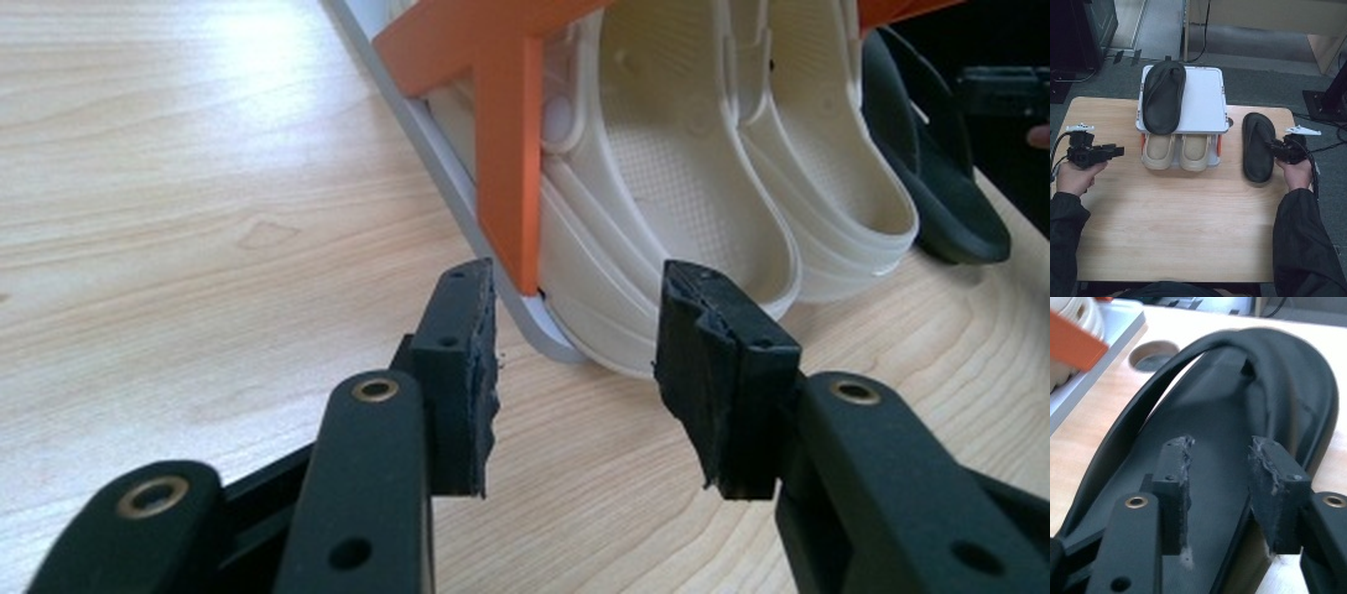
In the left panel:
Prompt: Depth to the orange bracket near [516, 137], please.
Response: Roughly 182mm.

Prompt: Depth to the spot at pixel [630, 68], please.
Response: Roughly 262mm.

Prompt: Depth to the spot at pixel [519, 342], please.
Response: Roughly 211mm.

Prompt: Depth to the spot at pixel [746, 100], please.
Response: Roughly 234mm.

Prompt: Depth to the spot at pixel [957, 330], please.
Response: Roughly 339mm.

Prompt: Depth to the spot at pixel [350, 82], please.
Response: Roughly 249mm.

